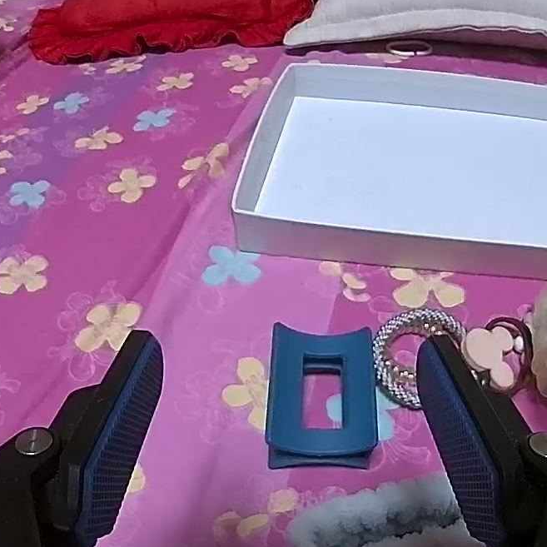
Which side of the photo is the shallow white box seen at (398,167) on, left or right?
right
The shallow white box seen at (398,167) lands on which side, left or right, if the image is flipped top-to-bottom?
right
